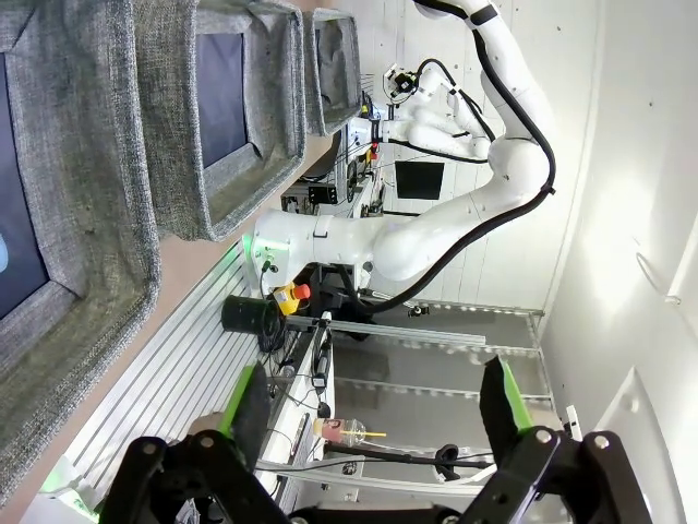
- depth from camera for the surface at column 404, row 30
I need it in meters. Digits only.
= 2.846
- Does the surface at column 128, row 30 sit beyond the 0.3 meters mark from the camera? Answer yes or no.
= no
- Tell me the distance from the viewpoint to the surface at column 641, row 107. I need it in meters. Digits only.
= 2.044
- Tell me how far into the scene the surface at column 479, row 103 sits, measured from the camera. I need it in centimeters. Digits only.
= 301.3
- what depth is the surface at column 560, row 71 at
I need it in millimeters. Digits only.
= 2750
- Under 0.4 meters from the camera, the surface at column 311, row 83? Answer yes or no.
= no
